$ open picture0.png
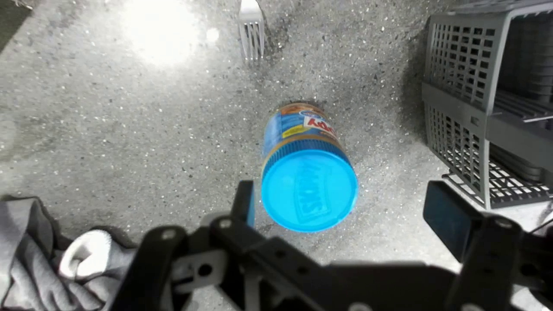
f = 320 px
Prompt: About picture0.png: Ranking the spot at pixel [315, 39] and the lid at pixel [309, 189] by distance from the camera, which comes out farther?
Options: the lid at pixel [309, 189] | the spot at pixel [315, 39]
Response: the spot at pixel [315, 39]

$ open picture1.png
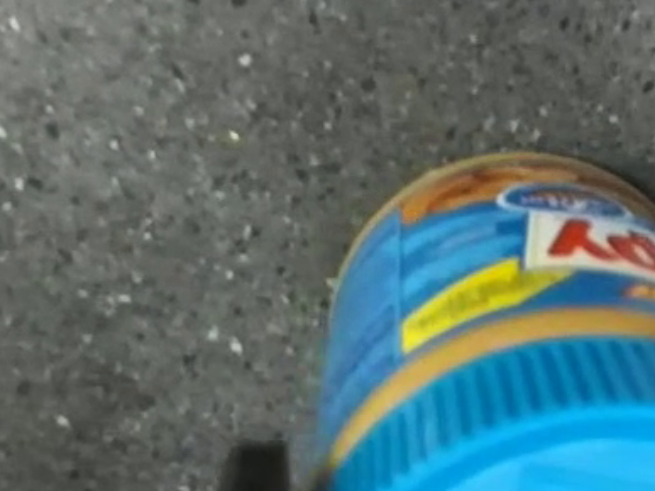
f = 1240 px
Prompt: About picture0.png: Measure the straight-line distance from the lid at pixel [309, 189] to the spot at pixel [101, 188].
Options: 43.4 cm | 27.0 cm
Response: 27.0 cm

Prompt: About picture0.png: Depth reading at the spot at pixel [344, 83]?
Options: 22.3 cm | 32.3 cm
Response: 32.3 cm

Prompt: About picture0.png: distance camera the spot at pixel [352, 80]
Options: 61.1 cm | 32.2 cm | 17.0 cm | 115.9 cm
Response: 32.2 cm

